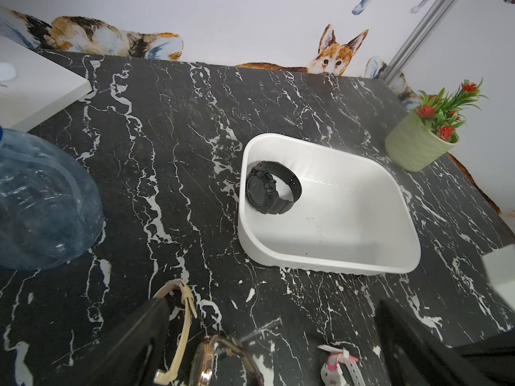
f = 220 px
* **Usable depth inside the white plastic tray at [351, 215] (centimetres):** 6.3
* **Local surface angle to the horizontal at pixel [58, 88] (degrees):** 3
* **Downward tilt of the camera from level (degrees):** 55
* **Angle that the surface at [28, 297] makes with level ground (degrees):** 0
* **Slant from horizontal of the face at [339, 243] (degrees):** 2
